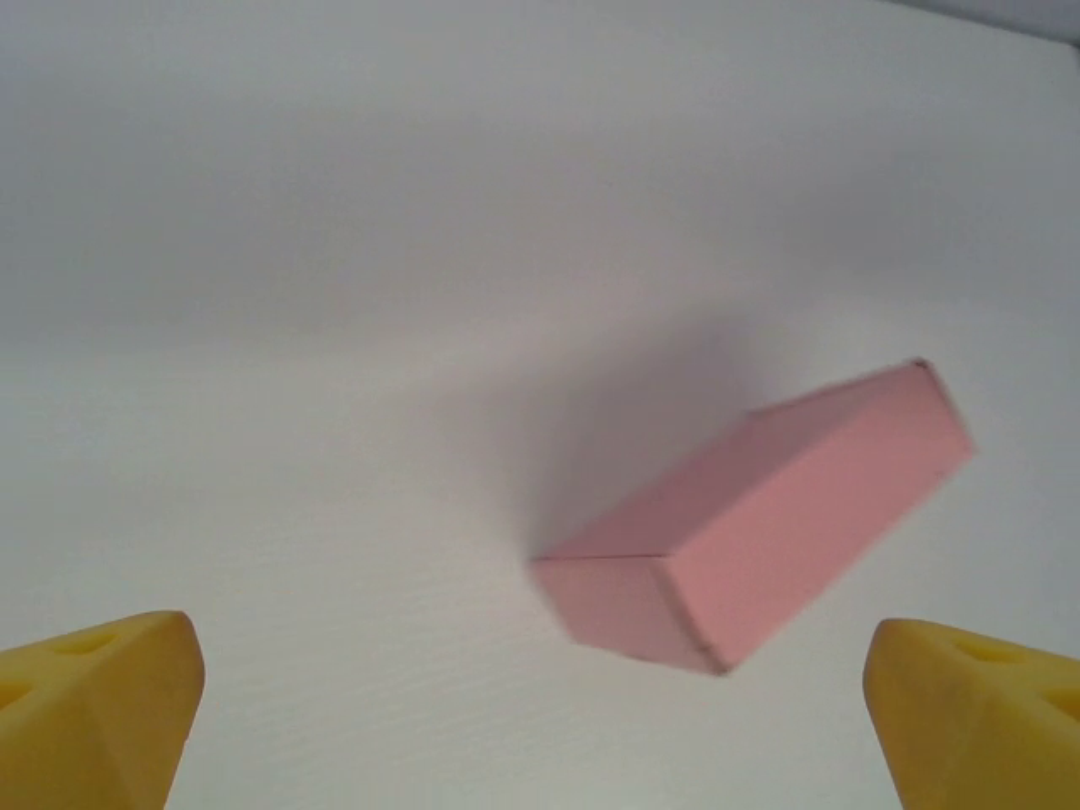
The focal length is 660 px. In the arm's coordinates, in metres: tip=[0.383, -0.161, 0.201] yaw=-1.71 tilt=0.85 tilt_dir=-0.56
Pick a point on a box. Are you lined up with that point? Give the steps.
Box: pixel (758, 517)
Where the gripper would land if it went straight down: (343, 621)
Error right in the picture ≈ 0.118 m
Error up in the picture ≈ 0.036 m
Picture right, in the arm's axes = (cos(yaw), sin(yaw)) = (cos(-1.71), sin(-1.71)) = (-0.139, -0.990)
Picture up, in the arm's axes = (-sin(yaw), cos(yaw)) = (0.990, -0.139)
Move = error right * picture right + error up * picture up = 0.118 * (-0.139, -0.990) + 0.036 * (0.990, -0.139) = (0.019, -0.122) m
New position = tip + move = (0.383, -0.161) + (0.019, -0.122) = (0.402, -0.283) m
Distance to move = sqrt(0.019^2 + (-0.122)^2) = 0.123 m
Lined up (within 0.02 m)? 0.123 >= 0.02, so no
